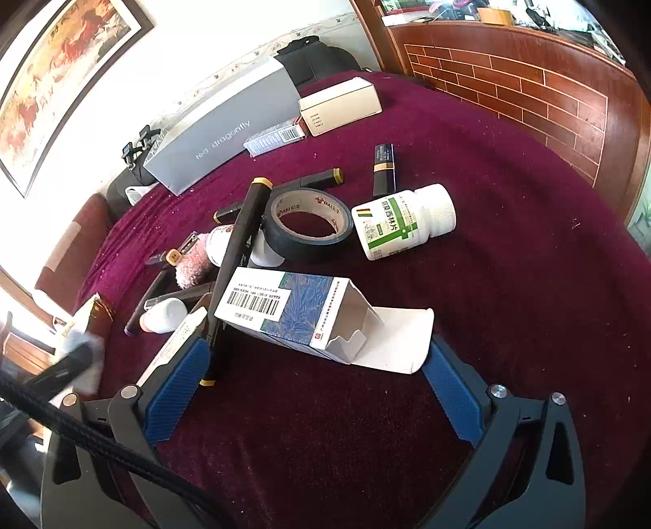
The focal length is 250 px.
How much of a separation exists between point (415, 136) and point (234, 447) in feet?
0.965

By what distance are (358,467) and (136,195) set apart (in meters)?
1.493

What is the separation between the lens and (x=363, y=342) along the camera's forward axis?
0.364 ft

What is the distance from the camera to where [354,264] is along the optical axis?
0.509 ft

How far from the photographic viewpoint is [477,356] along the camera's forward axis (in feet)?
0.304

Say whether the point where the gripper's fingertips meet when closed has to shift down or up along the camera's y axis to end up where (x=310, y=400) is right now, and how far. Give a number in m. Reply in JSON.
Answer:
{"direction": "down", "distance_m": 0.032}

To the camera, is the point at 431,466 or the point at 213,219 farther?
the point at 213,219

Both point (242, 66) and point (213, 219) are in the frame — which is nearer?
point (213, 219)

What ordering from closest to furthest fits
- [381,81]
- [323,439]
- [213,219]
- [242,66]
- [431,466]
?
[431,466] → [323,439] → [213,219] → [381,81] → [242,66]

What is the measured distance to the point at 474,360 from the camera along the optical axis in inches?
3.65

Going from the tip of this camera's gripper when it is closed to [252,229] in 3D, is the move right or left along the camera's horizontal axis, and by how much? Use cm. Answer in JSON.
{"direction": "left", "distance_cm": 4.0}

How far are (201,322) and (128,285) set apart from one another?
268 millimetres

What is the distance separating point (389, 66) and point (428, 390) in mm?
1606

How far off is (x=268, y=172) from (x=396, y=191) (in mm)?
173

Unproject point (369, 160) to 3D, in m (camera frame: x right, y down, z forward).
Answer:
(0.053, -0.100, 0.217)

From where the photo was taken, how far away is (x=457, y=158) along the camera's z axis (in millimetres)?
168

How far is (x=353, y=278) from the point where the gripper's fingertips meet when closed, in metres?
0.043

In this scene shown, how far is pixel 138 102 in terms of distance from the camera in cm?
106.7

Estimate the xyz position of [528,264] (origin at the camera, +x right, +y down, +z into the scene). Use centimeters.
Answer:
(11.9, -0.2, 10.0)

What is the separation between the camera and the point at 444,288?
120mm

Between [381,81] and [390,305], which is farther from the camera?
[381,81]

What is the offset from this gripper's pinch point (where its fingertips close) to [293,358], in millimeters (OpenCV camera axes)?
(-12, 15, 8)

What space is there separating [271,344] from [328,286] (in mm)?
66

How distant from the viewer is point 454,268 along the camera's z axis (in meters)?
0.123

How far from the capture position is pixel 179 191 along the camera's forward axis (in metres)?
0.406

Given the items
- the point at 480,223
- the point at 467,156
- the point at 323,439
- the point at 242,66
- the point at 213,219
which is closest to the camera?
the point at 323,439

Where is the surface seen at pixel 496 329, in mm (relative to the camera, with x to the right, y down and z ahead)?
(88, 30, 95)
